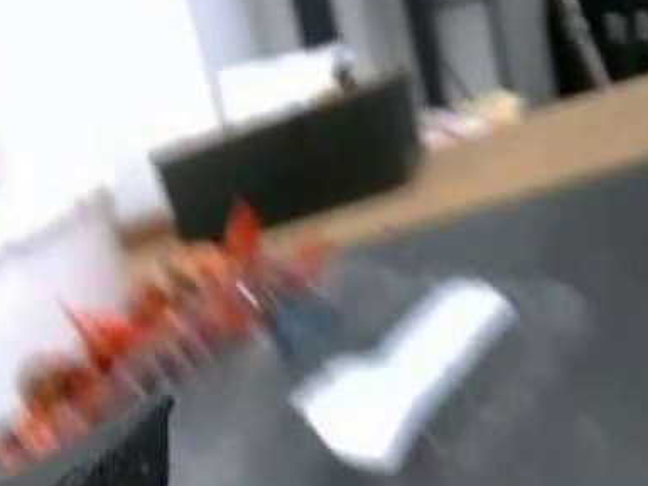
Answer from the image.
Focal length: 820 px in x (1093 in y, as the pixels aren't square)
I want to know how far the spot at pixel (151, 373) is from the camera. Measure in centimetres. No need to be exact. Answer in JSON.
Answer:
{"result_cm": 50}
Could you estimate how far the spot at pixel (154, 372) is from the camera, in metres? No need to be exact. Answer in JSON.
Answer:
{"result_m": 0.50}
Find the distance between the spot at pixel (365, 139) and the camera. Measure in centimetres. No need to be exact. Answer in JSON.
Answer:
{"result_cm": 73}
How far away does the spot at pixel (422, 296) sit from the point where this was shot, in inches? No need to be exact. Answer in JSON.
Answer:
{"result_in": 19}
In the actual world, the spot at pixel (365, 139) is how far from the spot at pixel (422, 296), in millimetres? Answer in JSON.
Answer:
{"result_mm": 258}
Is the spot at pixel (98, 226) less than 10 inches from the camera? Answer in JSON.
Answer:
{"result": false}
